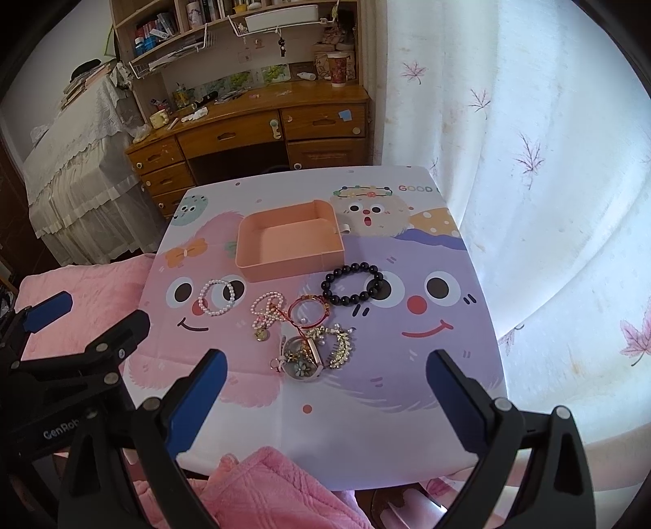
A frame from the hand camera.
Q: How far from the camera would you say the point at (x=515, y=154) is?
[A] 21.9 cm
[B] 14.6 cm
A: A
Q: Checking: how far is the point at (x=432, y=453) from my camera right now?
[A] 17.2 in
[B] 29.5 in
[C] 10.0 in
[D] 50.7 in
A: C
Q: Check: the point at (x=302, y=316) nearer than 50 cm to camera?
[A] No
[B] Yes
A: B
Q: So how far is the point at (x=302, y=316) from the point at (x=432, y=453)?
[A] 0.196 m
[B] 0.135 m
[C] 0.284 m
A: C
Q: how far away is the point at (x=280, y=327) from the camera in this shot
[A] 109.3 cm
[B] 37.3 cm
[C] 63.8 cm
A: B
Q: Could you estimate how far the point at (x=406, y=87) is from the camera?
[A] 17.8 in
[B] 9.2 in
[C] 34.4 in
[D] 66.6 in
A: A
